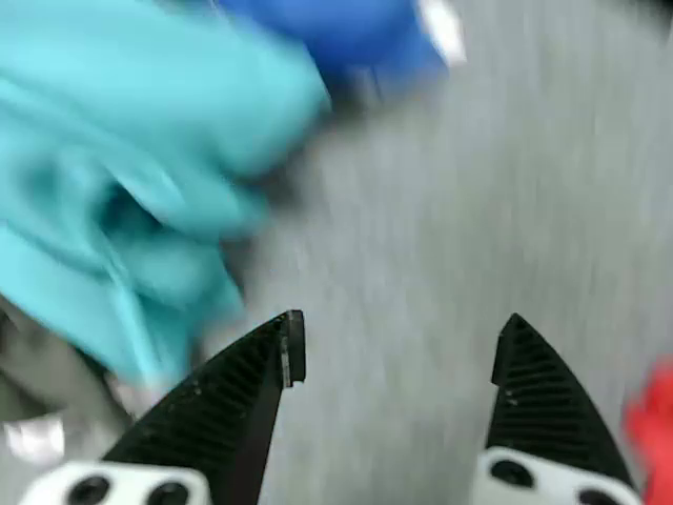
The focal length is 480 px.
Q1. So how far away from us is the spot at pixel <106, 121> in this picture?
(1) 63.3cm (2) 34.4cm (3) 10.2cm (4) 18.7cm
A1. 4

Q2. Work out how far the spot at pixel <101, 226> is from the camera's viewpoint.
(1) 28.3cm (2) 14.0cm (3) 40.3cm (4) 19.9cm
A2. 4

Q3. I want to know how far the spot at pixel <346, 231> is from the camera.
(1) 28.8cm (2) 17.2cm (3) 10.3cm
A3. 1

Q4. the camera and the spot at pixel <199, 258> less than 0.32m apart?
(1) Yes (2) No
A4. 1

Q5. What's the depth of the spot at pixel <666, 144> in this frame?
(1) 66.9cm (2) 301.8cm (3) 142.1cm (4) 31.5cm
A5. 4

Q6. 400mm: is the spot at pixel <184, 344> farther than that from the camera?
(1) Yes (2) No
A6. 2

